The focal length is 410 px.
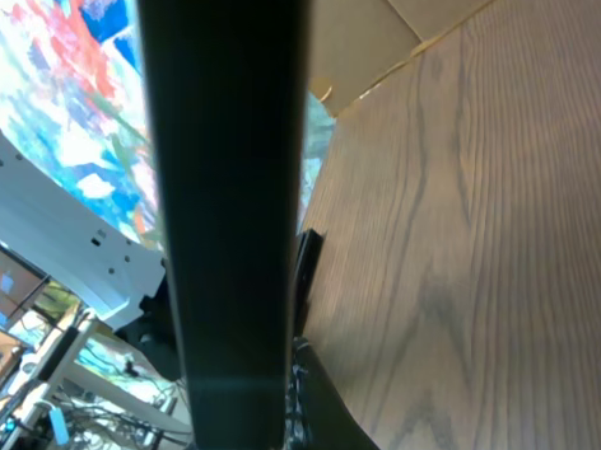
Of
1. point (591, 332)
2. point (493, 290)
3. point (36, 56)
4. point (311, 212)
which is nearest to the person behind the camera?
point (591, 332)

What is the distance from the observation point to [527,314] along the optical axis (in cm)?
28.2

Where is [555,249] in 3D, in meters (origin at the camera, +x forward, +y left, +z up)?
(0.297, -0.173, -0.017)

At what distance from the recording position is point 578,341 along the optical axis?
0.250m

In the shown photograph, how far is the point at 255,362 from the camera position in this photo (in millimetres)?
55

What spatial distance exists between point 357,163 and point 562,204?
33.7 cm

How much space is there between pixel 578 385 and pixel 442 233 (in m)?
0.176

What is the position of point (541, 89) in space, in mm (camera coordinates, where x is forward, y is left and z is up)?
(413, -229, 130)

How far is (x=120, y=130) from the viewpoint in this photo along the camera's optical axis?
1054 mm

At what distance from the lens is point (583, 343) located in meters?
0.247

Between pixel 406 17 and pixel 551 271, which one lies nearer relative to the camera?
pixel 551 271

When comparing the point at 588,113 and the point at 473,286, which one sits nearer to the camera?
the point at 473,286

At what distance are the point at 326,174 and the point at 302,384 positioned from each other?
629mm

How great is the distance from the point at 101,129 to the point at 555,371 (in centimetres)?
112.1

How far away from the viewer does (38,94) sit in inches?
40.45

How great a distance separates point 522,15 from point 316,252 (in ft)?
1.273

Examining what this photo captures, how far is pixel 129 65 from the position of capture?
897 mm

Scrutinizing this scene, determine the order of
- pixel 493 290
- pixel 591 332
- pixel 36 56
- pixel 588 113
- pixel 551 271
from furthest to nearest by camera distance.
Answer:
pixel 36 56 → pixel 588 113 → pixel 493 290 → pixel 551 271 → pixel 591 332

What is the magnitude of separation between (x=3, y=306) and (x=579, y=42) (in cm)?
240.0

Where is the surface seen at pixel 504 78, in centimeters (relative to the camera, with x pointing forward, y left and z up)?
(47.4, -22.4, 16.3)

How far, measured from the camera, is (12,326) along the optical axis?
2.159 meters

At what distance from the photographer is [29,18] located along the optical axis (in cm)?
86.7

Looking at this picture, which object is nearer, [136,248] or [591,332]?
[591,332]
